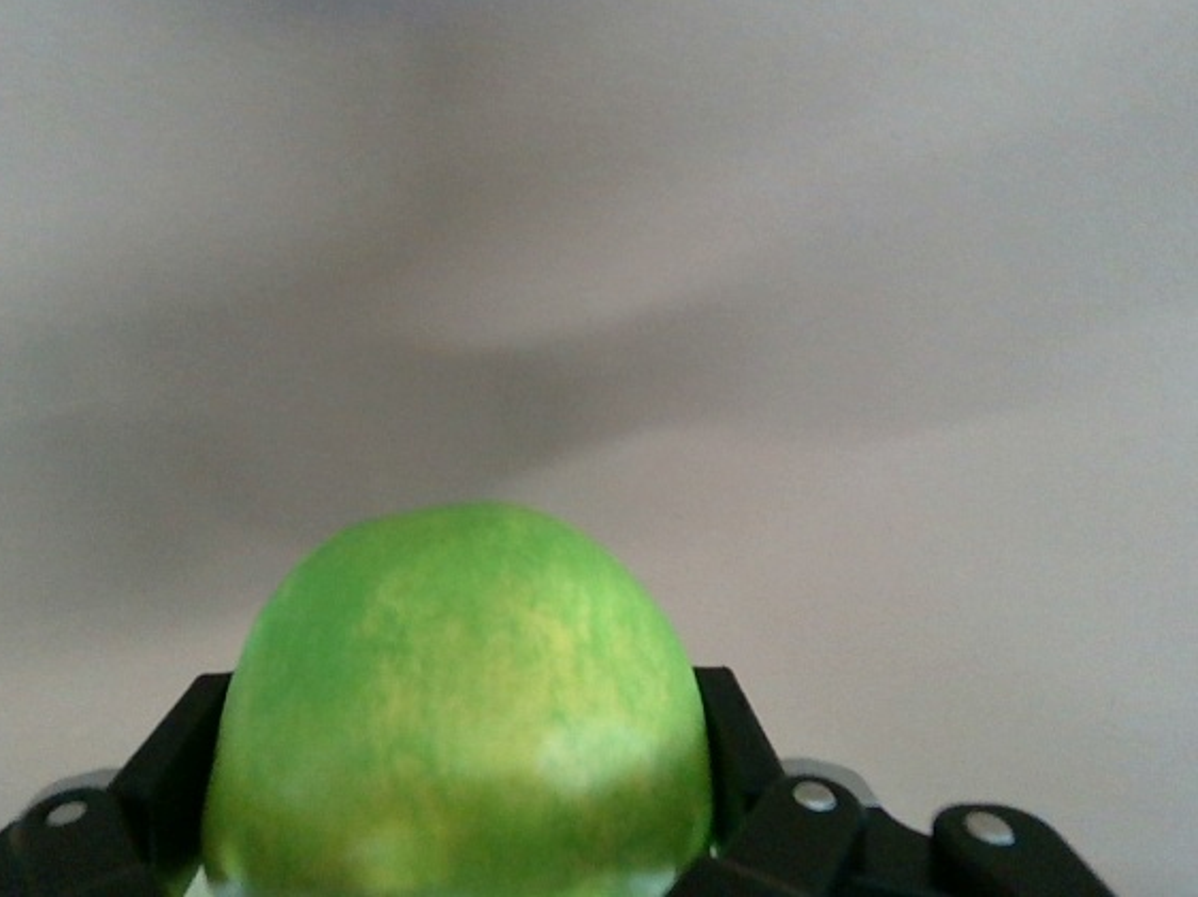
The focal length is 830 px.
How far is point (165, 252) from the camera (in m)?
0.219
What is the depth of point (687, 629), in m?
0.324
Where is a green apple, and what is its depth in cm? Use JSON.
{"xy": [461, 716], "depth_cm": 10.9}
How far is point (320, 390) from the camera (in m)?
0.248
